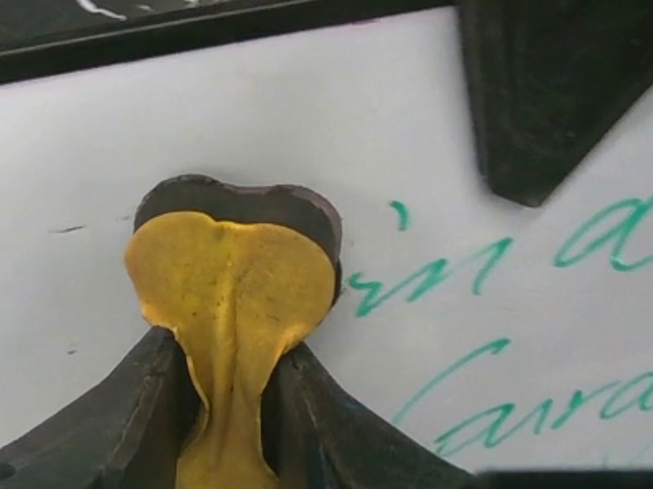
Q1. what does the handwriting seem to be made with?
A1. green marker ink

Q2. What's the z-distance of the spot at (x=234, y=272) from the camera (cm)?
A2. about 11.3 cm

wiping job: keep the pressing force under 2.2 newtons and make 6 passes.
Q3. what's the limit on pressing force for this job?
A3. 2.2 newtons

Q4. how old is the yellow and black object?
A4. i can't tell its age from a photo.

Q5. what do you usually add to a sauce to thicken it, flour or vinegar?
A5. flour

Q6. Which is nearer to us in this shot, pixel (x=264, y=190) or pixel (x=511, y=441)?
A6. pixel (x=264, y=190)

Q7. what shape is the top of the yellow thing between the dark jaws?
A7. two rounded lobes, a bit like a heart

